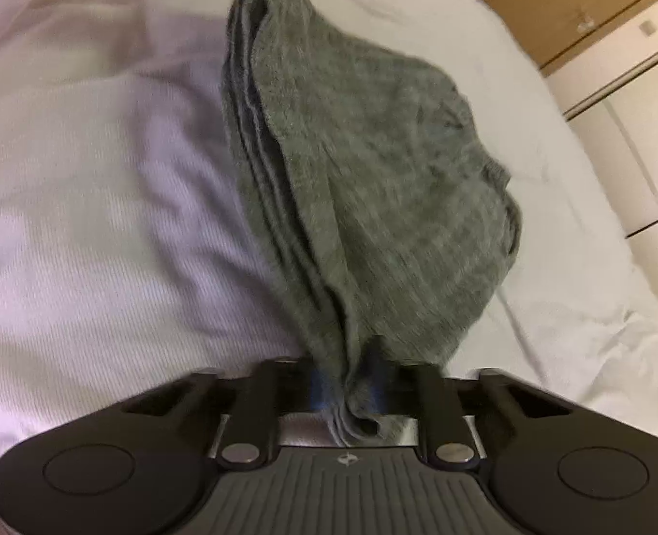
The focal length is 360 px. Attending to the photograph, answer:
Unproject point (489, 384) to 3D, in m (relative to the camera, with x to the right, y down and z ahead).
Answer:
(0.040, 0.029, 0.080)

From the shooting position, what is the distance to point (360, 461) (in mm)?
56

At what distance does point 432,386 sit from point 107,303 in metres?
0.10

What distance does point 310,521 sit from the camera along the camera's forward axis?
43 mm

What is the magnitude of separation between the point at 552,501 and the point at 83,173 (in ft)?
0.53

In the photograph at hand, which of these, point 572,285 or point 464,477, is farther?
point 572,285

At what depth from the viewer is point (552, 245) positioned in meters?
0.37

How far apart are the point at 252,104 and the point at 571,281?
0.40 metres

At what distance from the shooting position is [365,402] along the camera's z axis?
0.11 metres

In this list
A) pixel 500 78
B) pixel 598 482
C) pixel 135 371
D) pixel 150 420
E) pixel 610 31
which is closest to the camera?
pixel 598 482

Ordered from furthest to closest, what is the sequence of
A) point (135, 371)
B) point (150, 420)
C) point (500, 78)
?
point (500, 78)
point (135, 371)
point (150, 420)

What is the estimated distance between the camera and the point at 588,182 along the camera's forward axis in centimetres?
63.0

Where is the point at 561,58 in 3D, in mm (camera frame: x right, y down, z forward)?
(1341, -1244, 1524)

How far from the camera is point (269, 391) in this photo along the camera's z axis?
0.263 feet

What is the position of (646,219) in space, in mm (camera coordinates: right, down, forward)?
(1829, -286, 1469)

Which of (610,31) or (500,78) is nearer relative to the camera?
(500,78)

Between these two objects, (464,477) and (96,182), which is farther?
(96,182)

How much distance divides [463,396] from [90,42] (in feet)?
0.68

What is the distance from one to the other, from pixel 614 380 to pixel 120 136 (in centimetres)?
51.5

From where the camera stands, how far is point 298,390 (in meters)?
0.09

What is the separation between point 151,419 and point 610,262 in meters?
0.69

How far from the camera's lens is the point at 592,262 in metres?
0.43

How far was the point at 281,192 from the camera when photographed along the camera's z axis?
0.400 feet
